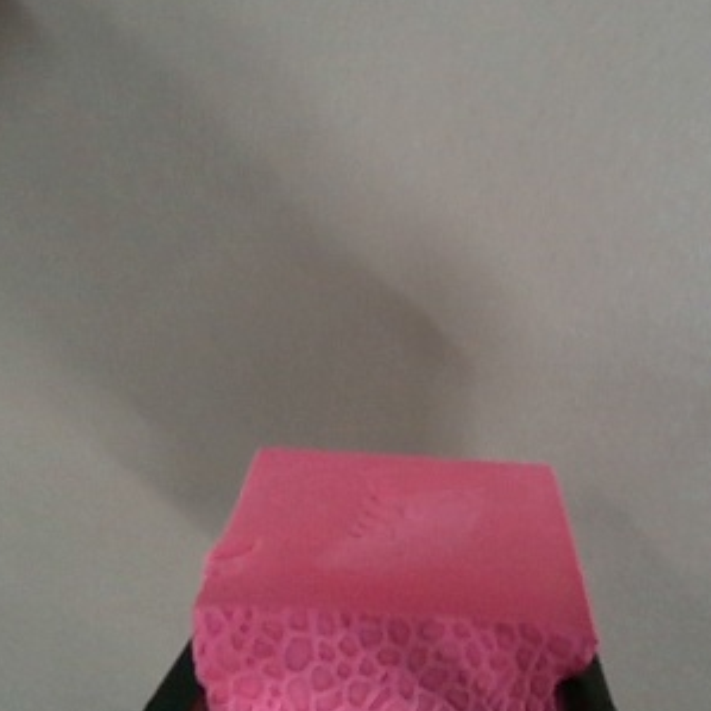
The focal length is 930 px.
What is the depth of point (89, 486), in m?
0.25
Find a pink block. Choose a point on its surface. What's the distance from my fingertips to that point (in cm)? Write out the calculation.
Where the fingertips would meet: pixel (392, 705), depth ≈ 16.4 cm
Pink block: pixel (391, 614), depth ≈ 13.4 cm
Ahead = object depth − fingertip depth = 13.4 − 16.4 = -3.0 cm
Right of the fingertips ≈ 0.2 cm
Down from the fingertips ≈ -2.5 cm
Distance = √(ahead² + right² + down²) = √((-3.0)² + 0.2² + (-2.5)²) = 3.9 cm
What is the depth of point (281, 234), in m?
0.22
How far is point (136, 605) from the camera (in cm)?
25.7
